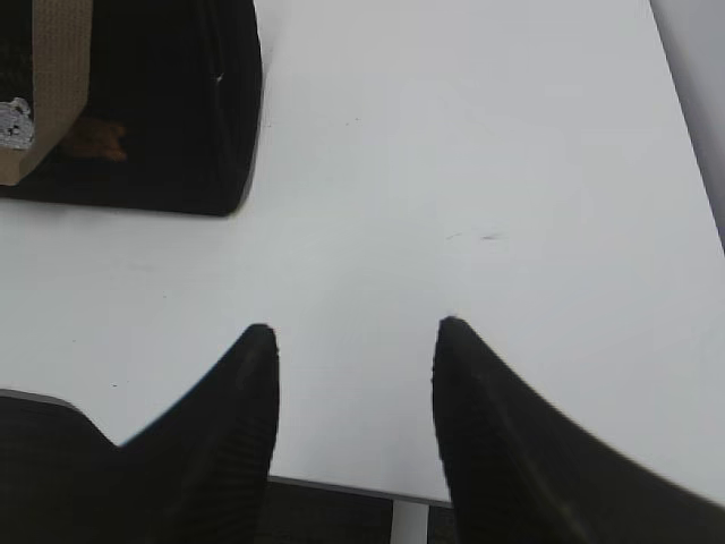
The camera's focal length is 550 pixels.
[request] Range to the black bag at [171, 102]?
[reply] 30.7cm.
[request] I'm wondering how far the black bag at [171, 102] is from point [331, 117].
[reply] 15.6cm.
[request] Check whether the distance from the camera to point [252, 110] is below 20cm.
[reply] No.
